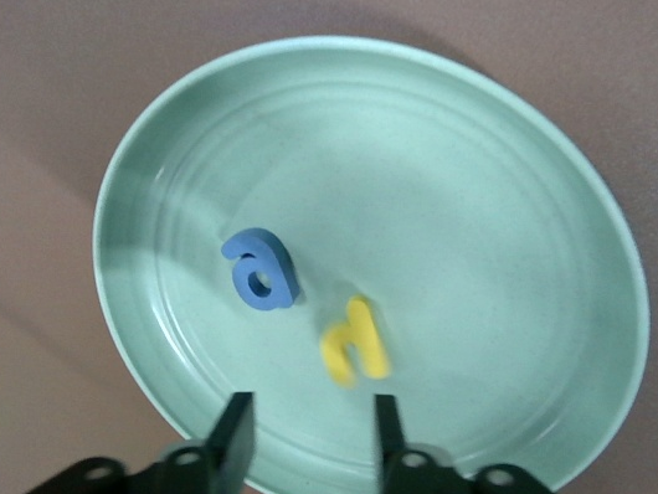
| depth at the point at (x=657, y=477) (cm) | 19 |
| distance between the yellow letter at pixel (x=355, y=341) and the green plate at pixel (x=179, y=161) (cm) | 10 |
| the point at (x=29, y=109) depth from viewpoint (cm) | 21 |
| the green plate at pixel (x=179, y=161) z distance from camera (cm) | 18 |
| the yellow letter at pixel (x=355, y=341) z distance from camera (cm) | 20 |
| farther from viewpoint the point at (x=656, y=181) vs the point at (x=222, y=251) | point at (x=222, y=251) |
